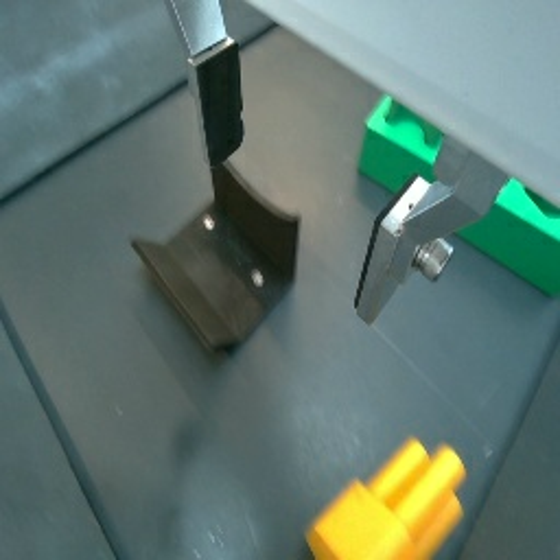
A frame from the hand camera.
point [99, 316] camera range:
33 cm
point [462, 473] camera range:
25 cm
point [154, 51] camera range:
46 cm
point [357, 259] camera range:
36 cm
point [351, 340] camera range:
32 cm
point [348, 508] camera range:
22 cm
